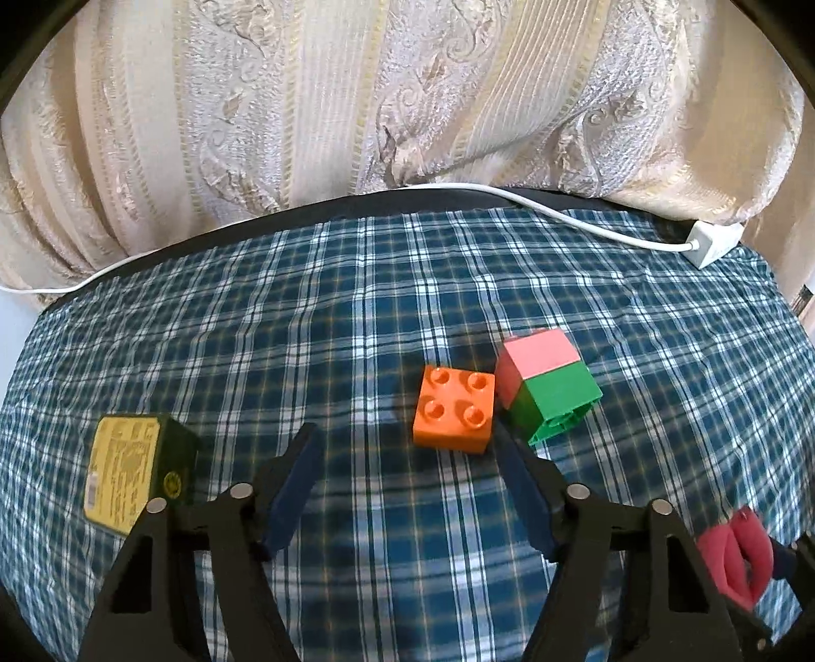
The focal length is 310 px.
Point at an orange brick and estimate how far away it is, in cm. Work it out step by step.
Position in the image: (454, 410)
Edge pixels: (449, 450), (460, 369)
Size in the image = √((460 - 449)² + (450 - 369)²) = 82 px
Physical size ≈ 3.6 cm
Depth = focal length · physical size / size in the image = 310 · 3.6 / 82 = 13.6 cm
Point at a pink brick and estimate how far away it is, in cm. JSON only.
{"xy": [535, 354], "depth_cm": 12.6}
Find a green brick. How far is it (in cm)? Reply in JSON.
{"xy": [558, 403], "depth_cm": 11.1}
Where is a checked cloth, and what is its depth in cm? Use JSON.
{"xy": [357, 316], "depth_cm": 18.3}
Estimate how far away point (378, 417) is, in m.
0.14
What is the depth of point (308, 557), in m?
0.10
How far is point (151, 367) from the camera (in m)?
0.17
